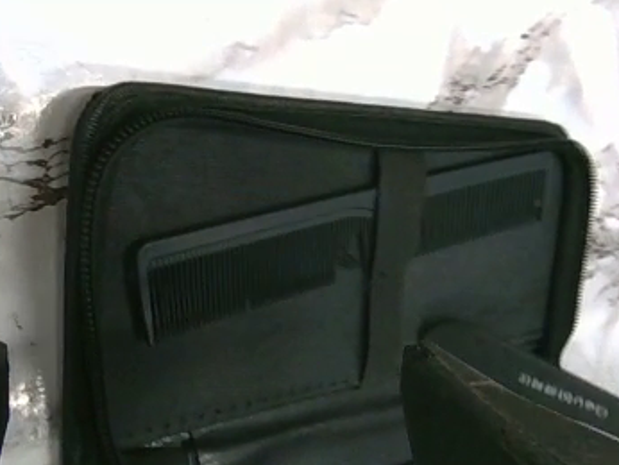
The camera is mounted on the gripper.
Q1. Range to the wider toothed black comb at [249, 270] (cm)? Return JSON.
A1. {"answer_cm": 18.7}

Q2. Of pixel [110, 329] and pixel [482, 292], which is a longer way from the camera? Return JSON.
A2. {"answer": "pixel [482, 292]"}

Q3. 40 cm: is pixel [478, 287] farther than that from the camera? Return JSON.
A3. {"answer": false}

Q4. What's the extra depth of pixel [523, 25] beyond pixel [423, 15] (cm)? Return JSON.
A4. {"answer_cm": 4.0}

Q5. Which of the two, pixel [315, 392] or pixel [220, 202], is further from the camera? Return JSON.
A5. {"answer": "pixel [315, 392]"}

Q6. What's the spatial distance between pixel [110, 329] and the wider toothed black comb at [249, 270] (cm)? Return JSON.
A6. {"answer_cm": 4.2}

